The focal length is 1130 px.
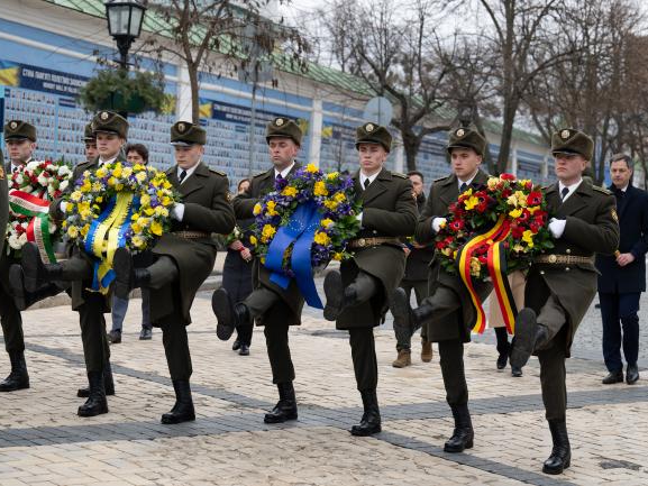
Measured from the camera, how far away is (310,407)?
337 inches

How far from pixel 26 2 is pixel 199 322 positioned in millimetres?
9790

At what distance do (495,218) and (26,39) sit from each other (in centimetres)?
1614

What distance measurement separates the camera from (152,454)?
22.1 feet

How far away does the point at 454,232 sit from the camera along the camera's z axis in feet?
23.8

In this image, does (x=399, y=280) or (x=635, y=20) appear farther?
(x=635, y=20)

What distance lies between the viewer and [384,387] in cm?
967

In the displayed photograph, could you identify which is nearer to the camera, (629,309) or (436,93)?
(629,309)

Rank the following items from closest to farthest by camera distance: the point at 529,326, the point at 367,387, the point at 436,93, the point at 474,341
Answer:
the point at 529,326 < the point at 367,387 < the point at 474,341 < the point at 436,93

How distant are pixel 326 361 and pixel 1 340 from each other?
340 centimetres

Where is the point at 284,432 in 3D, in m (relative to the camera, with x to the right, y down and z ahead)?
(-0.26, 1.27, 7.55)

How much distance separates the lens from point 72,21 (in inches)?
900

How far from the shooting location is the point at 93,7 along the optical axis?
2391 cm

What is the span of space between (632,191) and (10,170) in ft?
18.6

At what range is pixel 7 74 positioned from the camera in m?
20.7

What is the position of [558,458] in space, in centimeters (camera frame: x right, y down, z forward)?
(139, 128, 671)

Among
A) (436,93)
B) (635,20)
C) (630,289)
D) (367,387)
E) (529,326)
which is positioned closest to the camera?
(529,326)

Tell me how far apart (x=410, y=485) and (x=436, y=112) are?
33.0 meters

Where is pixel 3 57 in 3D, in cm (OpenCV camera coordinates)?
(-585, -339, 2068)

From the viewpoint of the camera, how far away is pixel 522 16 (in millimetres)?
33865

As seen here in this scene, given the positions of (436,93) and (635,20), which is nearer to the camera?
(436,93)

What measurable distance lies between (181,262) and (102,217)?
2.29 ft

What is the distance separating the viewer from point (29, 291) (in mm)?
7638
